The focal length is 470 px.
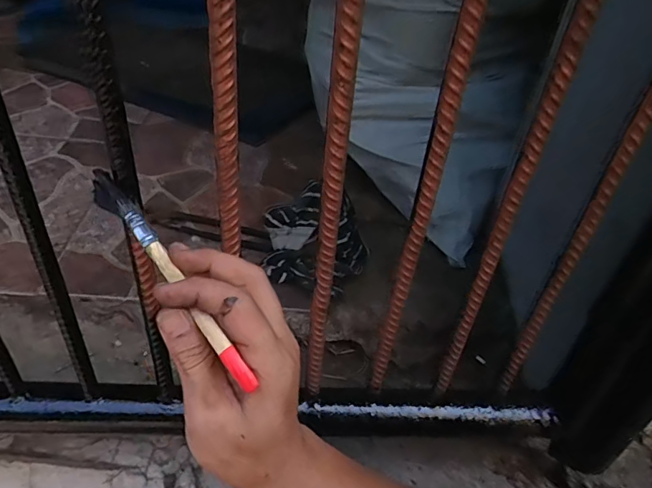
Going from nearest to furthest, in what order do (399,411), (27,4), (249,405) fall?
(249,405), (399,411), (27,4)

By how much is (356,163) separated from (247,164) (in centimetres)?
20.5

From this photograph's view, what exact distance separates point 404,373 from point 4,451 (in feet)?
1.642

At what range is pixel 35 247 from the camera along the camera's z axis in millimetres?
308

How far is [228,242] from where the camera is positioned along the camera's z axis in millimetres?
315

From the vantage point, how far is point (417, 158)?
0.826 metres

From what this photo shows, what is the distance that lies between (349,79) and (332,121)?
2.6 cm

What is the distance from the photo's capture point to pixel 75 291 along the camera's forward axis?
0.656 m

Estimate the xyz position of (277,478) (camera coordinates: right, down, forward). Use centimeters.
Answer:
(-2.7, 12.9, 25.6)

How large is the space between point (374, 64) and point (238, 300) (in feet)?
2.226

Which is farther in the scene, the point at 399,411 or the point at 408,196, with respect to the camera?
the point at 408,196

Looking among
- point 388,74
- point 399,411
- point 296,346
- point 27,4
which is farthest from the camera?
point 27,4

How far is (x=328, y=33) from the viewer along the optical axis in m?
0.868

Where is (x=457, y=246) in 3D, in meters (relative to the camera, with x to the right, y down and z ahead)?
(0.217, 0.004, 0.767)

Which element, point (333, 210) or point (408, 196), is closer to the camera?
point (333, 210)

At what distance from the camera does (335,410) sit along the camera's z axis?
0.434 m

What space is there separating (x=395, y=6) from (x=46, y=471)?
77.3 centimetres

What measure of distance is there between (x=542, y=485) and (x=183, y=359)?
1.678 ft

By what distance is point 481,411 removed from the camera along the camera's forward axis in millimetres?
448

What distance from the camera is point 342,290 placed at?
674mm

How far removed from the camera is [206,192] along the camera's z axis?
0.829 metres

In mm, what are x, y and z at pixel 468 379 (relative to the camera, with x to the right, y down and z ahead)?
(217, 207, 709)
